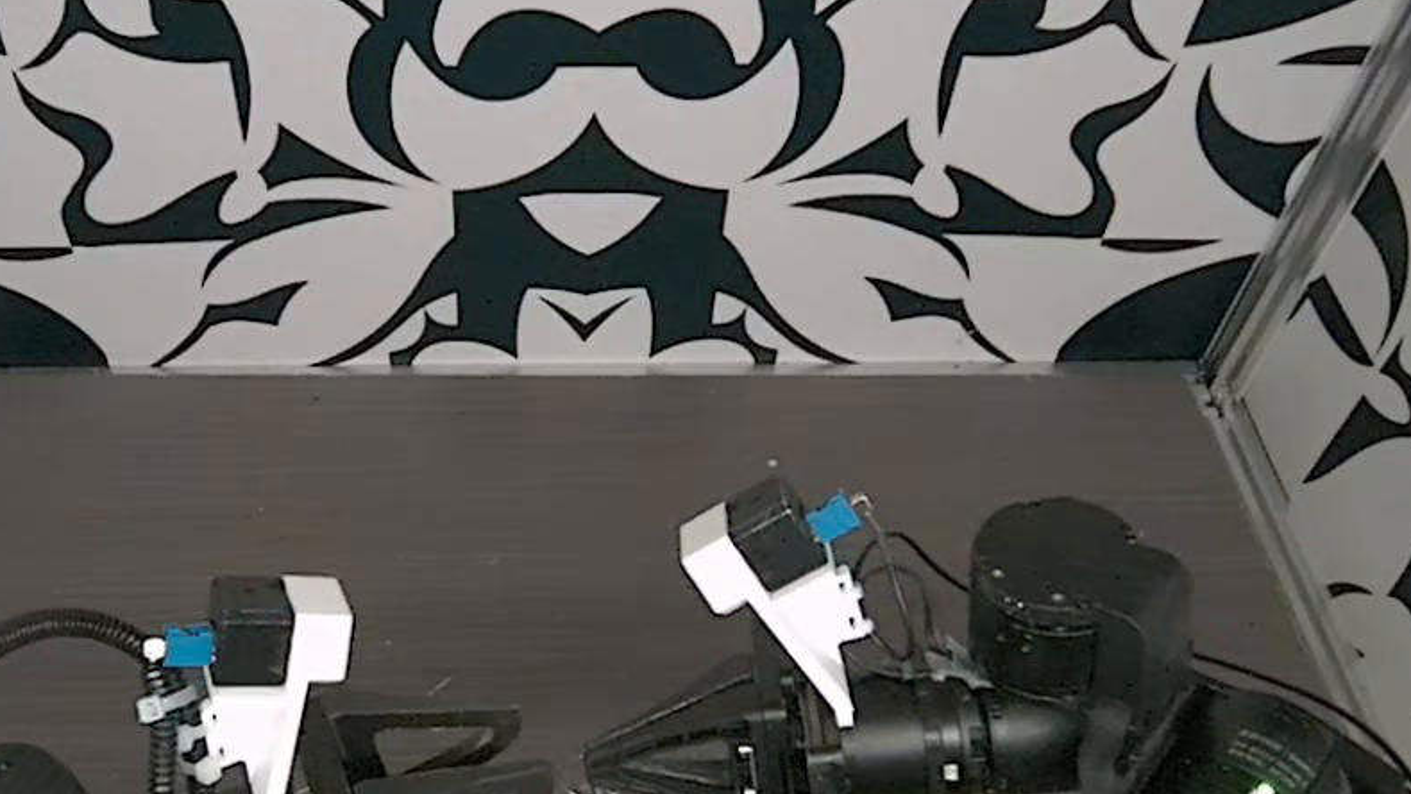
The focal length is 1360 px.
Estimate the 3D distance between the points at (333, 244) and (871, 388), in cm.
50.6
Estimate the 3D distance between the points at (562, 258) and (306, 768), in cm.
75.2
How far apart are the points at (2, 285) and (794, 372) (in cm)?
72.4
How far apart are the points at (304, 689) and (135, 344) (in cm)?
85.4
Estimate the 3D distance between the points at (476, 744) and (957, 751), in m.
0.19
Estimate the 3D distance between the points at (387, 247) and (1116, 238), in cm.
63.2
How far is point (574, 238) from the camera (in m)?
1.18
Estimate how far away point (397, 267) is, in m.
1.18
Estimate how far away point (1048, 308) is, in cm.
122.3
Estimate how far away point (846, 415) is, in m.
1.25
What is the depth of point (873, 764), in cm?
51.5
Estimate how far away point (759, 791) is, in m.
0.54
